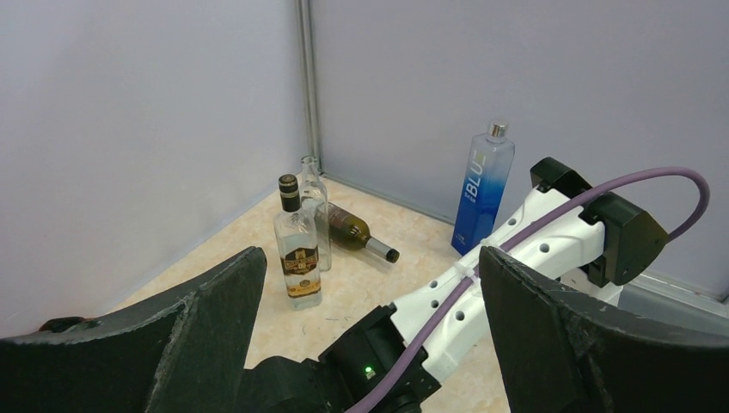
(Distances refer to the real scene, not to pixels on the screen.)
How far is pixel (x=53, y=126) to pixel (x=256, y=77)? 16.2 inches.
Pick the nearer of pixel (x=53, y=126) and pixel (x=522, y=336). Pixel (x=522, y=336).
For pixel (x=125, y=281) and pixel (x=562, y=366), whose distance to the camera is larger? Pixel (x=125, y=281).
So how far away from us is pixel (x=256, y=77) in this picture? 33.6 inches.
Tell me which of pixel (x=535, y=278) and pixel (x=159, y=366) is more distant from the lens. Pixel (x=535, y=278).
